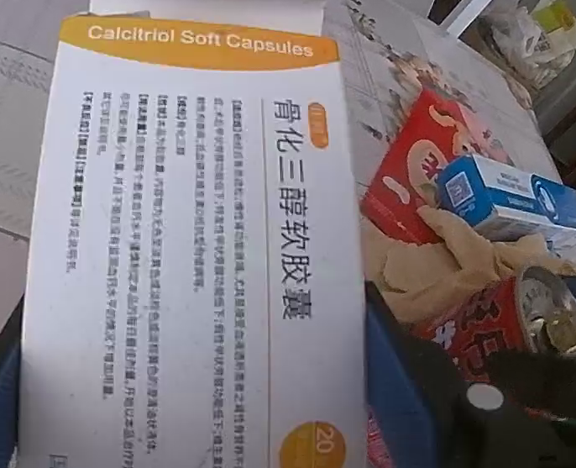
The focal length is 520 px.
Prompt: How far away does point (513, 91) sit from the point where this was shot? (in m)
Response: ~0.597 m

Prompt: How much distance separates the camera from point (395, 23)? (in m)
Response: ~0.493 m

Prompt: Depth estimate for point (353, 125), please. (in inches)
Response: ~13.3 in

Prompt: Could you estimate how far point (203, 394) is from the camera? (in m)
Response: ~0.094 m

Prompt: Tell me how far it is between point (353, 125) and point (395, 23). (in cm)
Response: ~21.9 cm

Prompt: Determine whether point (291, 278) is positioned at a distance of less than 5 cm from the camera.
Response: Nope

